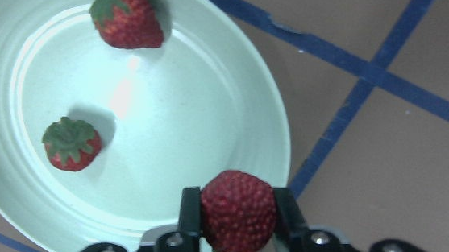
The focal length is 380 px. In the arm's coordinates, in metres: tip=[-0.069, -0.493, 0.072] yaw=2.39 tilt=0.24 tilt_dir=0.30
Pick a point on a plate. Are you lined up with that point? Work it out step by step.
Plate: pixel (185, 111)
Going straight down, the gripper lands at: (246, 142)
Gap right in the picture ≈ -0.036 m
Gap up in the picture ≈ 0.015 m
Picture right, in the arm's axes = (cos(yaw), sin(yaw)) = (cos(2.39), sin(2.39)) = (-0.731, 0.683)
Picture up, in the arm's axes = (-sin(yaw), cos(yaw)) = (-0.683, -0.731)
Move = gap right × picture right + gap up × picture up = -0.036 × (-0.731, 0.683) + 0.015 × (-0.683, -0.731) = (0.016, -0.036) m
Goal = tip + move = (-0.069, -0.493) + (0.016, -0.036) = (-0.053, -0.529) m
Distance to move = √(0.016² + (-0.036)²) = 0.039 m
Lined up (within 0.02 m)? 0.039 ≥ 0.02, so no
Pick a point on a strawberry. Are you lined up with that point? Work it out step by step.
Strawberry: pixel (122, 13)
Going straight down, the gripper lands at: (246, 142)
Gap right in the picture ≈ -0.059 m
Gap up in the picture ≈ 0.075 m
Picture right, in the arm's axes = (cos(yaw), sin(yaw)) = (cos(2.39), sin(2.39)) = (-0.731, 0.683)
Picture up, in the arm's axes = (-sin(yaw), cos(yaw)) = (-0.683, -0.731)
Move = gap right × picture right + gap up × picture up = -0.059 × (-0.731, 0.683) + 0.075 × (-0.683, -0.731) = (-0.008, -0.095) m
Goal = tip + move = (-0.069, -0.493) + (-0.008, -0.095) = (-0.077, -0.588) m
Distance to move = √((-0.008)² + (-0.095)²) = 0.095 m
Lined up (within 0.02 m)? 0.095 ≥ 0.02, so no
